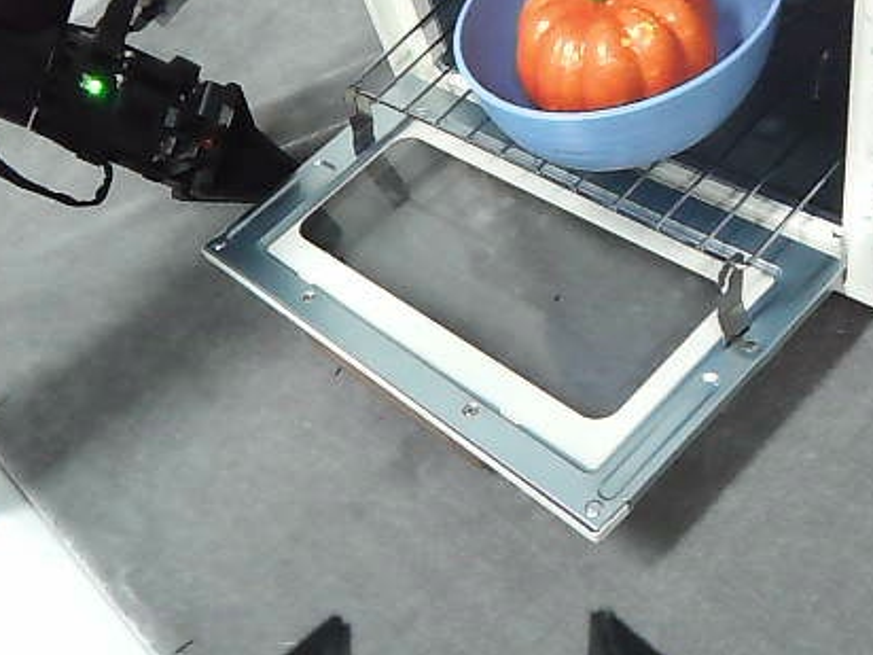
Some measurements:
1. If the robot grabbed at the view's centre and missed the orange pumpkin, which way should the next attempt move, left or right?
A: right
B: left
A
2. Of the two sideways gaps around the orange pumpkin, is the gap to the left border the larger one?
A: yes
B: no
A
